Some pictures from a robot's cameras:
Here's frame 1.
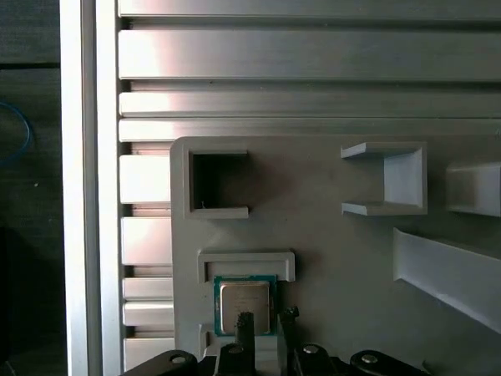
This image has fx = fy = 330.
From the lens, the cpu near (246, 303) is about 19.5 centimeters away.
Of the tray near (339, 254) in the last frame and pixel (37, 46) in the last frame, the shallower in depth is the tray near (339, 254) in the last frame.
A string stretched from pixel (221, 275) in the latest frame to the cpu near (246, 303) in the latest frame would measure 2.2 centimeters.
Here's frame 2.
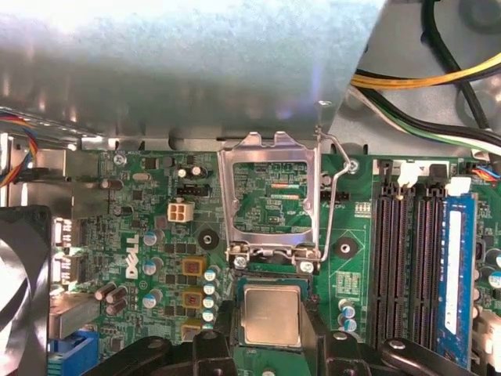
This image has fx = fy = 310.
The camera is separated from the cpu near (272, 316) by 16.2 centimeters.
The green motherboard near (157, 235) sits 17.4 centimeters from the camera.
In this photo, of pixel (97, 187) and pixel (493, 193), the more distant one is pixel (97, 187).
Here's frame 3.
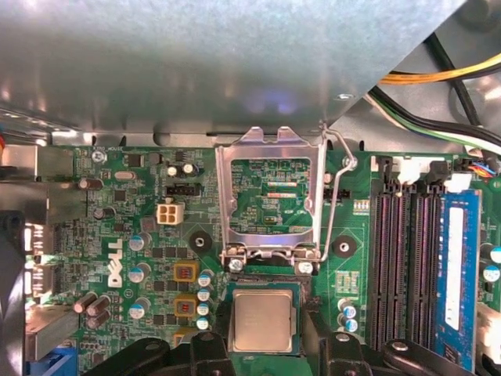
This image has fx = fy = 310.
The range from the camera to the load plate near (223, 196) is 14.4 centimeters.
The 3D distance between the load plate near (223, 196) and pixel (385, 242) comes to 8.4 centimeters.
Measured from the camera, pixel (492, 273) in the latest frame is 14.8 centimeters away.
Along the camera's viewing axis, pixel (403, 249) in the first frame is 20.6 centimeters out.
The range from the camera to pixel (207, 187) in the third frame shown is 16.3 centimeters.
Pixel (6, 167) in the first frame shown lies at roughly 104.4 centimeters from the camera.
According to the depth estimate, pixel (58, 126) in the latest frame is 16.3 centimeters from the camera.
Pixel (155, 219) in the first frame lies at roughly 21.2 centimeters from the camera.
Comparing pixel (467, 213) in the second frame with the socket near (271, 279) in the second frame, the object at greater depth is the socket near (271, 279) in the second frame.
